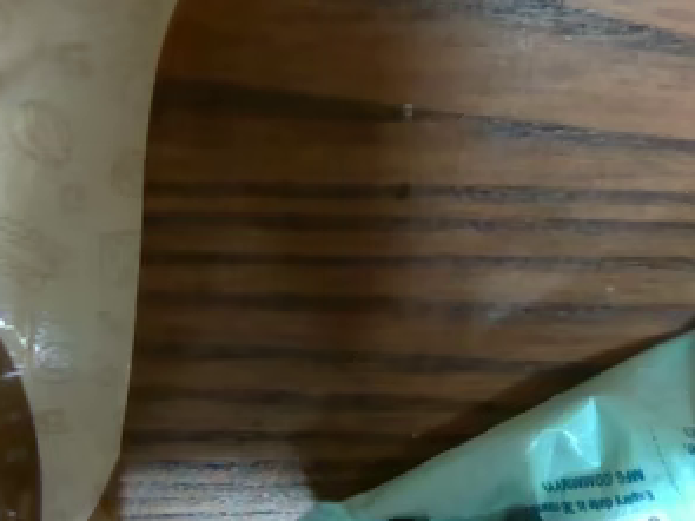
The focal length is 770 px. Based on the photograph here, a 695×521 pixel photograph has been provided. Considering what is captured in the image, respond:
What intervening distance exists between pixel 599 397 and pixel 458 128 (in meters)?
0.036

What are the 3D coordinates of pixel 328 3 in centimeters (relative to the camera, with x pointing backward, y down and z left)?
(-8.2, -2.7, 0.2)

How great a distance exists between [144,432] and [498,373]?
44 millimetres

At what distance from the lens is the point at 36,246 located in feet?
0.258

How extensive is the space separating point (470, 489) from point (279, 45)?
5.6 centimetres

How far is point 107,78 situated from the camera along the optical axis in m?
0.075

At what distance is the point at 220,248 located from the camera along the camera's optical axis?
9.0cm

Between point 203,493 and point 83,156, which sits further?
point 203,493

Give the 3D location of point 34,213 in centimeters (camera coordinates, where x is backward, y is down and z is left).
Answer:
(-7.7, -0.4, 2.9)

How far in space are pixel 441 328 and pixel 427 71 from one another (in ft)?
0.100

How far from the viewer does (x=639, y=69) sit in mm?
84

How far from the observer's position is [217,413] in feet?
0.315

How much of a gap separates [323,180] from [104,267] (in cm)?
2.5

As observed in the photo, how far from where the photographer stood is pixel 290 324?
0.304ft

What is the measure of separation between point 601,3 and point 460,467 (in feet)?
0.187

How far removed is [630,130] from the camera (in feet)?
0.281

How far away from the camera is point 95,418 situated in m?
0.090

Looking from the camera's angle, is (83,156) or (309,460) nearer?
(83,156)

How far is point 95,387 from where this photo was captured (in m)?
0.088

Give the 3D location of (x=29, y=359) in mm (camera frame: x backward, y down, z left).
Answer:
(-83, 10, 32)
